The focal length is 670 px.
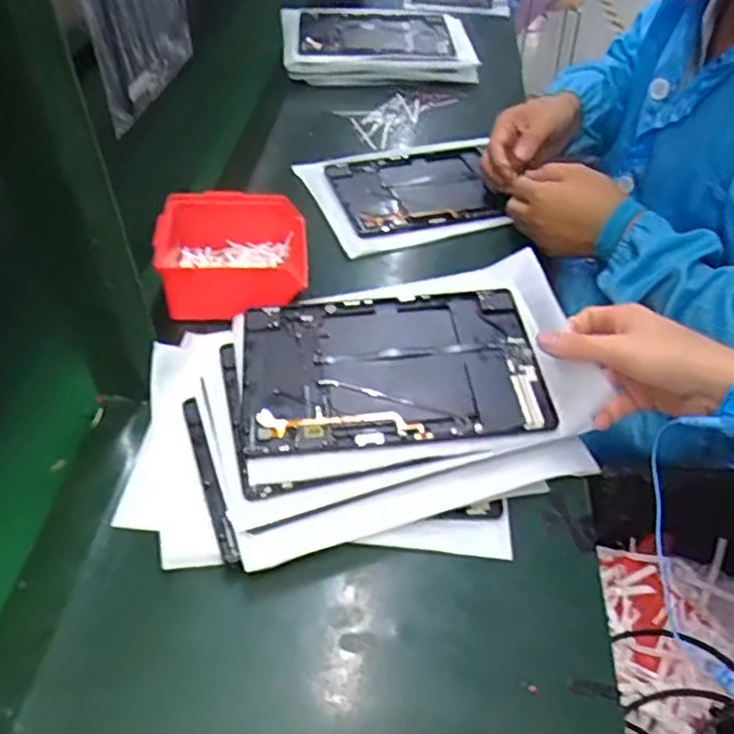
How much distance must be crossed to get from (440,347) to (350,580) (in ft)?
0.68

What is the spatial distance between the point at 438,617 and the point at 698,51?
609 mm

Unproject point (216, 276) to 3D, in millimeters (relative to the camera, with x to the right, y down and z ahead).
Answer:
(-134, -81, 594)

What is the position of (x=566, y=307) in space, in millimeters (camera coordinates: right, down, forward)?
(241, -72, 806)

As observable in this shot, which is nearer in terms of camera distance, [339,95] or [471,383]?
[471,383]

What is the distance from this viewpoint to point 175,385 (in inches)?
21.74

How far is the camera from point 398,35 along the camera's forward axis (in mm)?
1053

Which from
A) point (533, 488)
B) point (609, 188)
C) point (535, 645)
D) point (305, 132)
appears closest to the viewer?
point (535, 645)

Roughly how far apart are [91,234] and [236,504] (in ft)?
0.67

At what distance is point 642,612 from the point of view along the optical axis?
2.218ft

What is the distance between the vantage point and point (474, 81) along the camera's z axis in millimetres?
1022

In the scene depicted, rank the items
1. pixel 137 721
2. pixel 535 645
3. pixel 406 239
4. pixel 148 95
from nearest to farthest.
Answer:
pixel 137 721, pixel 535 645, pixel 148 95, pixel 406 239

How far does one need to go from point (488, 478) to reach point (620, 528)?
37.1 centimetres

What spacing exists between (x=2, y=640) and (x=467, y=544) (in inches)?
12.10

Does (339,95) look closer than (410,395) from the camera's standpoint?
No

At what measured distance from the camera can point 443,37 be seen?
1.05m

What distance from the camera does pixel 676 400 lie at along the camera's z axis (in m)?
0.47

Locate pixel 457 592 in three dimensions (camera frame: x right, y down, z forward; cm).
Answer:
(6.1, 15.3, 45.3)

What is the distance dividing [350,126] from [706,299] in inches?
21.11

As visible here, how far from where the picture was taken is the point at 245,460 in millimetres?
486

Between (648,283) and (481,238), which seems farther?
(481,238)

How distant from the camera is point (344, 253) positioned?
722 mm

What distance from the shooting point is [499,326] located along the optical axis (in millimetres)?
578
